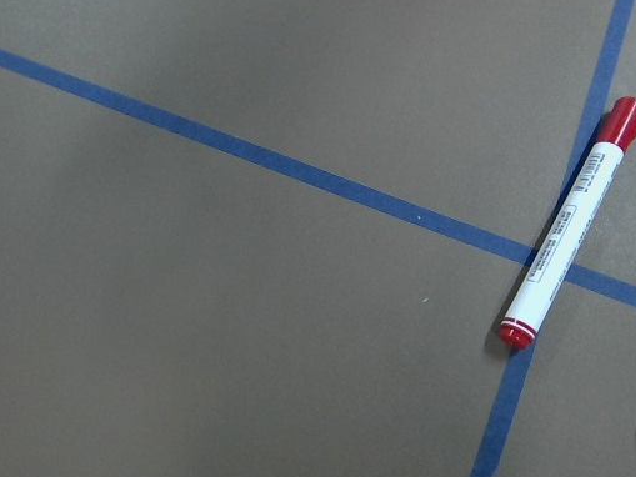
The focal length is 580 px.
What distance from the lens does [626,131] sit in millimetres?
291

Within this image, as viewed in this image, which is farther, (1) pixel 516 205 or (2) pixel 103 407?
(1) pixel 516 205

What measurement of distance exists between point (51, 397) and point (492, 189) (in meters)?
0.238

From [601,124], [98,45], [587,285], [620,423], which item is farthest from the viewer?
[98,45]

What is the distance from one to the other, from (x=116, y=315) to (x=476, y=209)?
0.612 ft

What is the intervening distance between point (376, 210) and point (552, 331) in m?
0.102

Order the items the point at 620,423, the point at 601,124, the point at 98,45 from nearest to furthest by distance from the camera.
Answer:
1. the point at 620,423
2. the point at 601,124
3. the point at 98,45

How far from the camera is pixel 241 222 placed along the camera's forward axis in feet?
0.966

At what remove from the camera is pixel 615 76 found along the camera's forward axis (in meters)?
0.315

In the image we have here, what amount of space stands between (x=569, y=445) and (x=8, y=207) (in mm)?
298

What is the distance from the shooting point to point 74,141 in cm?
31.3

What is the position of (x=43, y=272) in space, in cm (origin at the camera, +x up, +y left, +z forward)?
(-1.7, 13.8, 28.9)

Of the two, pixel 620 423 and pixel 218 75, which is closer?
pixel 620 423

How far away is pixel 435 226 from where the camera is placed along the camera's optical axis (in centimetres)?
29.0

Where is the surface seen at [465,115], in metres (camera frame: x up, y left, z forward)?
(0.066, -0.079, 0.310)

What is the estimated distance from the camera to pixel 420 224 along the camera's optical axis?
0.291 meters

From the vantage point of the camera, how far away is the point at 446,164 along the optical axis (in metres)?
0.301

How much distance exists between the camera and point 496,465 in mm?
253

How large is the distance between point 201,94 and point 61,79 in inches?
3.19

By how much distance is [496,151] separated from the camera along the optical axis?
30.3 cm

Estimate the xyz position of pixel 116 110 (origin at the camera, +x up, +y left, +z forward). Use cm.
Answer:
(7.1, 11.1, 31.8)

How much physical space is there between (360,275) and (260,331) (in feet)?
0.183

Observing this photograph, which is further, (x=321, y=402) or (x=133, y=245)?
(x=133, y=245)
